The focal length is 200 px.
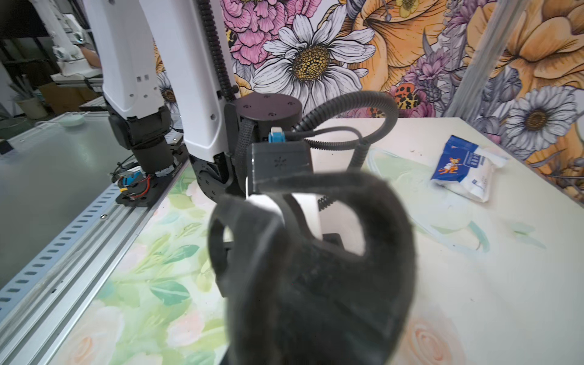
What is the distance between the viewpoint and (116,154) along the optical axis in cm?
50.1

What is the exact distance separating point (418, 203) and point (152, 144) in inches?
18.92

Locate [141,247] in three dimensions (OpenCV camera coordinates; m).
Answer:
(-0.214, 0.077, 0.301)

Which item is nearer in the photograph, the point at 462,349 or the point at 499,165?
the point at 462,349

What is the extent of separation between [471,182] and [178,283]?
0.465 metres

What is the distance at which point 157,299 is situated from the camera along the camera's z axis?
0.246m

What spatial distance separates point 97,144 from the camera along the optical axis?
54.8 cm

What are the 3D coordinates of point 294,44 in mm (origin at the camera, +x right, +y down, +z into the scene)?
(21, -359, 536)

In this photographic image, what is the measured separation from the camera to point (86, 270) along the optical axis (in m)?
0.280

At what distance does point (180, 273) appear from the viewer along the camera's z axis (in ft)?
0.883

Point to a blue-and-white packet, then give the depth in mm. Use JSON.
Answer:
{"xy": [465, 167], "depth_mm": 352}

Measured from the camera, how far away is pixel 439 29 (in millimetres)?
499

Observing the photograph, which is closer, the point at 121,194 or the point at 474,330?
the point at 474,330

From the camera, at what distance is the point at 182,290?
253 millimetres

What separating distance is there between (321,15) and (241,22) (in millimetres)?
199

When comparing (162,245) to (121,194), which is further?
(121,194)

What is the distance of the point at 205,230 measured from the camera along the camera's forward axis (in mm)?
320

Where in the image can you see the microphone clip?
(315,259)

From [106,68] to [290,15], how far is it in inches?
16.51
